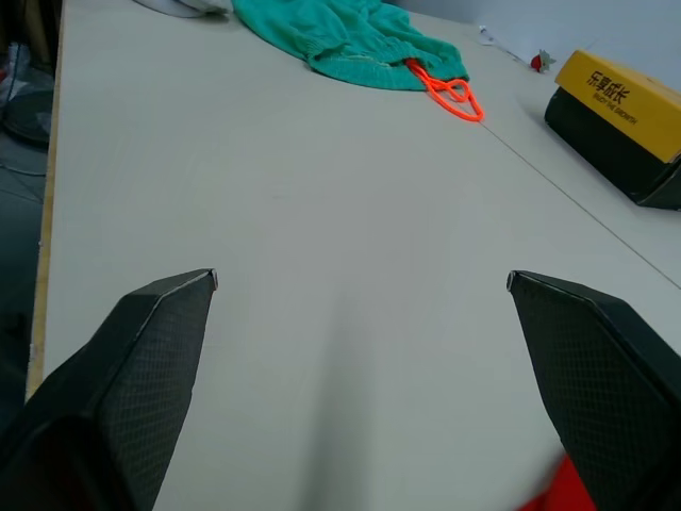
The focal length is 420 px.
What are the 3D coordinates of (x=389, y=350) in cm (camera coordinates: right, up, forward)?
(2.2, -4.4, 18.9)

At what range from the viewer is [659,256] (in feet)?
1.095

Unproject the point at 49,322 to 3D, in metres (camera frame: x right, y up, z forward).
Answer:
(-0.108, -0.026, 0.153)

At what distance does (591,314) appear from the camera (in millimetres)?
70

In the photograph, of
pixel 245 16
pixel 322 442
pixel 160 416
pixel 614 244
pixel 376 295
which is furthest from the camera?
pixel 245 16

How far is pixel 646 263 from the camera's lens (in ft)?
1.043

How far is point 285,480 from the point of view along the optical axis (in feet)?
0.450

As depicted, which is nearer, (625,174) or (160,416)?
(160,416)

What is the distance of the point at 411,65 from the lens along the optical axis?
0.488m

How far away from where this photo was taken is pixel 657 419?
0.184 feet

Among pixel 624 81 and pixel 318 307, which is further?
pixel 624 81

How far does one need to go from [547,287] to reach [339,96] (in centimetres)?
36.5

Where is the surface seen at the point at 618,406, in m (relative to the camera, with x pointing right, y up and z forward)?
(0.042, -0.023, 0.063)

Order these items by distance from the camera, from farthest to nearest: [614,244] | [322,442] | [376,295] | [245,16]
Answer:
[245,16], [614,244], [376,295], [322,442]

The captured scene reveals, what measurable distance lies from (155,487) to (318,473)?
0.087 meters

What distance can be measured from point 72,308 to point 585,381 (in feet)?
0.564

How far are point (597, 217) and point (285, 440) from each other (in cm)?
33.6

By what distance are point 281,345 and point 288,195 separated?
110 millimetres

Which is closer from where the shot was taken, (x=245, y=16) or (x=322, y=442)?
(x=322, y=442)

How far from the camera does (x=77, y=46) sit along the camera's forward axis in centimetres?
33.3

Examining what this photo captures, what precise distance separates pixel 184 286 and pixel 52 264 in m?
0.129

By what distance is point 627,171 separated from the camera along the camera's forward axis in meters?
0.430

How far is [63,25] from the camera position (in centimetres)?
35.4
